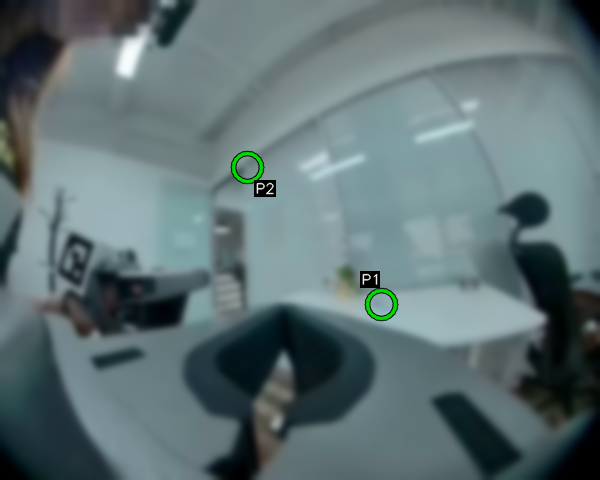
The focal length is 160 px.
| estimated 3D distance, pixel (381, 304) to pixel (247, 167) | 1.9 m. |
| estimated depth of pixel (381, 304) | 0.7 m. |
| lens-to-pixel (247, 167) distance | 1.8 m. |
